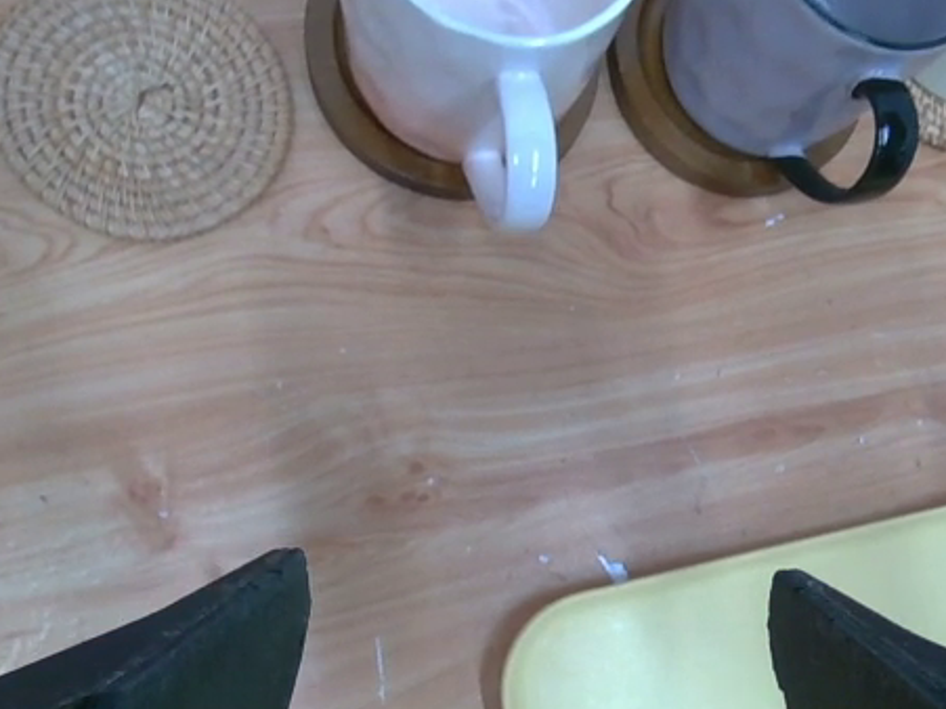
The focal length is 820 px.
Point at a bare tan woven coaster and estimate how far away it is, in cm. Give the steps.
Location: (137, 103)
Endpoints: (5, 18), (268, 183)
Size in the image = √((268 − 5)² + (183 − 18)²) = 310 px
Actual size ≈ 10.2 cm
Distance = focal length × actual size / size in the image = 820 × 10.2 / 310 = 27.0 cm
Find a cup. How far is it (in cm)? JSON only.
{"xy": [468, 55], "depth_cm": 22.2}
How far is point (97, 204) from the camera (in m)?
0.276
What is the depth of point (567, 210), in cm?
31.8
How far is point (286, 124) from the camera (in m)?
0.291
